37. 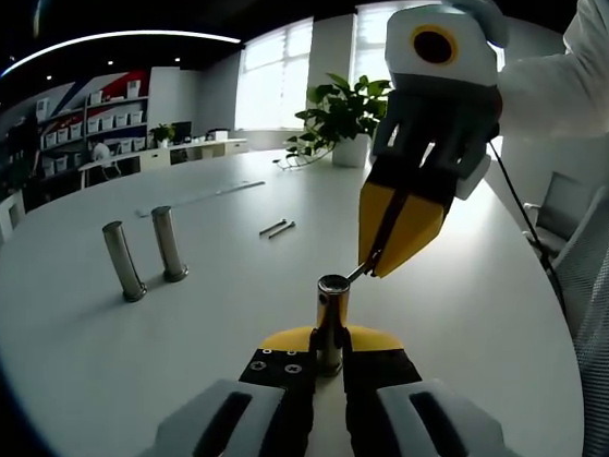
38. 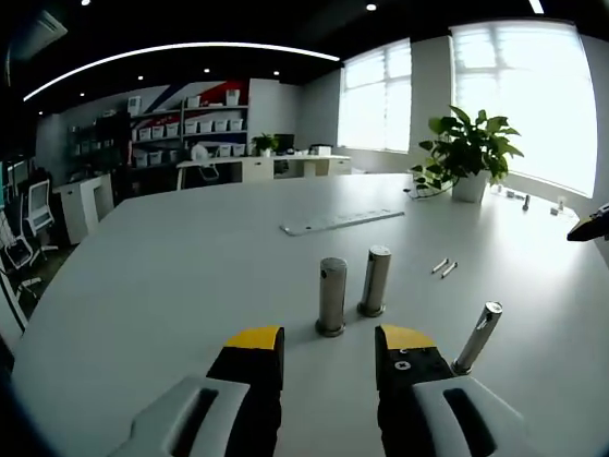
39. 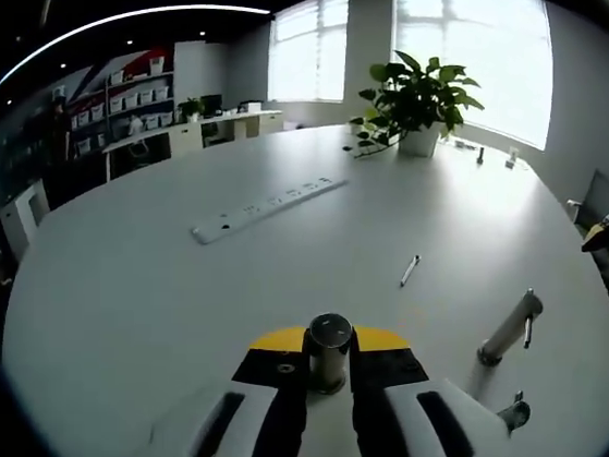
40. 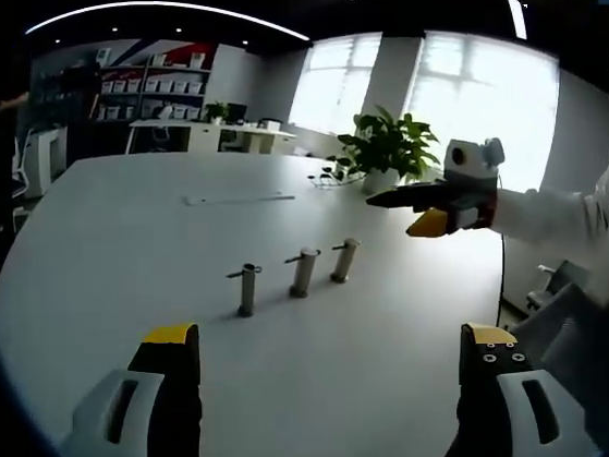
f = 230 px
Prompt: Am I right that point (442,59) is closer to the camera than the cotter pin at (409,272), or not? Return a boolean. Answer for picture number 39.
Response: false

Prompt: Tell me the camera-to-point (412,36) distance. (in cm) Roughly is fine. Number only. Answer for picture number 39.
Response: 164

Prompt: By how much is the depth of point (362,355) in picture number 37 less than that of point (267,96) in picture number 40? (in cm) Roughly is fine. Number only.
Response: 472

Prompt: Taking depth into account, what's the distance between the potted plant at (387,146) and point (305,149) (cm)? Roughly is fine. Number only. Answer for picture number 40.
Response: 327

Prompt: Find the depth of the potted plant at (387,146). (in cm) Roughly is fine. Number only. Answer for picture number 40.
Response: 79

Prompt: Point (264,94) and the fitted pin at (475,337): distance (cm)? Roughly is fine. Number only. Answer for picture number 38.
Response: 604

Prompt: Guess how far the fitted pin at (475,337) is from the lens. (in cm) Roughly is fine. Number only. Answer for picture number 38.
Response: 11

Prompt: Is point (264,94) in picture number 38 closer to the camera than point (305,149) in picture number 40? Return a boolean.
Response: false

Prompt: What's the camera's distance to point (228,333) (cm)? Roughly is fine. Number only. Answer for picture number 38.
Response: 17

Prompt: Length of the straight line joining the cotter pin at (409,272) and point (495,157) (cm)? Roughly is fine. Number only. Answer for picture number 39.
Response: 126

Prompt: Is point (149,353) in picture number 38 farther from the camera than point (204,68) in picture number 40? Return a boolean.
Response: false

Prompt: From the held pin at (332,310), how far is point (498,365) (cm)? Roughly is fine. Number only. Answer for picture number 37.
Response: 13

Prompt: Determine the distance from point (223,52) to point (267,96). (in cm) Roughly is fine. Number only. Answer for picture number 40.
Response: 167

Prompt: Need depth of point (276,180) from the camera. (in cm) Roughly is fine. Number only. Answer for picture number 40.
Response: 76

